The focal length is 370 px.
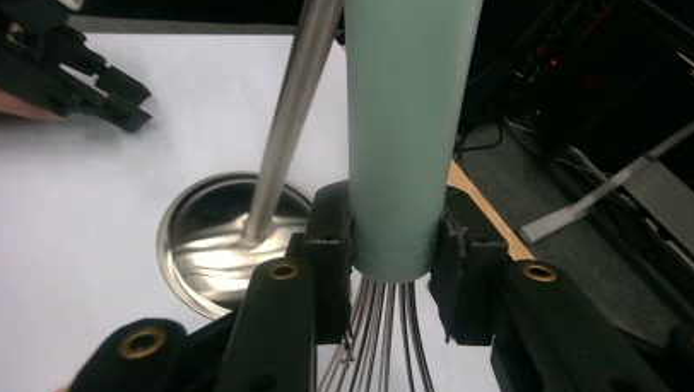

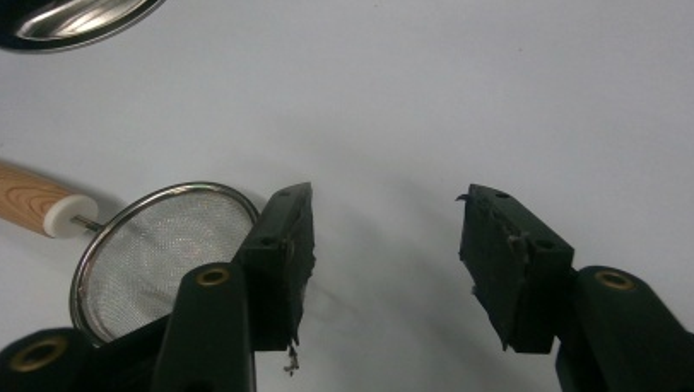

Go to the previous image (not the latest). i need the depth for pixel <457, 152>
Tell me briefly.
That's 160.3 centimetres.
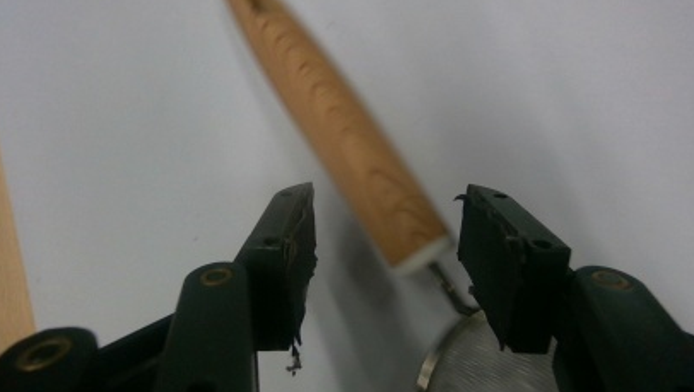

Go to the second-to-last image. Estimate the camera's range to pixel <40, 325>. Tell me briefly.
The camera is 15.5 centimetres from pixel <40, 325>.
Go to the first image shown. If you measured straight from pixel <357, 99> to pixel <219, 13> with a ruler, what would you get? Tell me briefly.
Best guess: 155.1 centimetres.
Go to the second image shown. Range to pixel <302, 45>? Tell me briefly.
Roughly 21.6 centimetres from the viewpoint.
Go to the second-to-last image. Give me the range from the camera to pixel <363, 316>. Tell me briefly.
I'd say 14.6 centimetres.
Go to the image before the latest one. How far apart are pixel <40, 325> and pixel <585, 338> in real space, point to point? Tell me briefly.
About 19.4 centimetres, straight-line.
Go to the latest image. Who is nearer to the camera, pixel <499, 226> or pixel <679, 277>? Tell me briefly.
Going with pixel <499, 226>.
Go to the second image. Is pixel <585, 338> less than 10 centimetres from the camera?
yes
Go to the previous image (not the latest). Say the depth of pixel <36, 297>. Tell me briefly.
I'd say 16.0 centimetres.
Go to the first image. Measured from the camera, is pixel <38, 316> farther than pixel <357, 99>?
yes
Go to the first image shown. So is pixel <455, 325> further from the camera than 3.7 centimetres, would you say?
yes
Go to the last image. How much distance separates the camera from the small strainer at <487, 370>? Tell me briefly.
Depth: 10.5 centimetres.
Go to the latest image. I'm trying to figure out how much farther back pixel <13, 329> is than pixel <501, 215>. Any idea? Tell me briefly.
Around 4.8 centimetres deeper.
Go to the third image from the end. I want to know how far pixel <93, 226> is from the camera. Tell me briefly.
Approximately 28.1 centimetres.
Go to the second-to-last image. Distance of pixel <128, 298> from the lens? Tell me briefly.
I'd say 15.0 centimetres.
